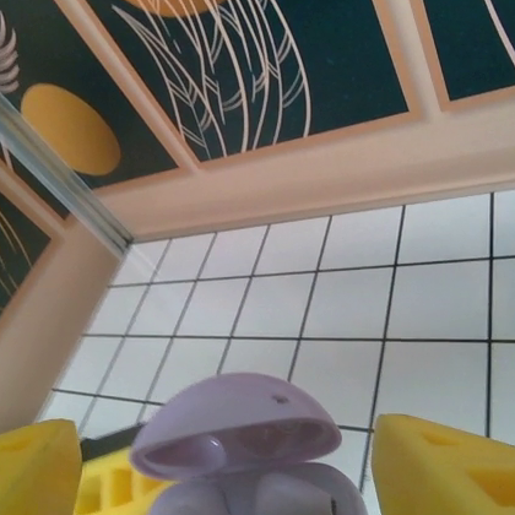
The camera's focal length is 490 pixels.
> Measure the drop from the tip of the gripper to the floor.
I'd estimate 0.375 m.
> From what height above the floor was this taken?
It's 0.453 m up.
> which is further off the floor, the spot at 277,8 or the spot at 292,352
It's the spot at 277,8.
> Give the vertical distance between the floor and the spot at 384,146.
Its height is 0.069 m.
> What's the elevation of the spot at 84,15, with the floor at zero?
It's 0.364 m up.
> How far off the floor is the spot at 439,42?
It's 0.181 m up.
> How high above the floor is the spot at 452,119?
Its height is 0.088 m.
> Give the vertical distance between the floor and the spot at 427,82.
Its height is 0.142 m.
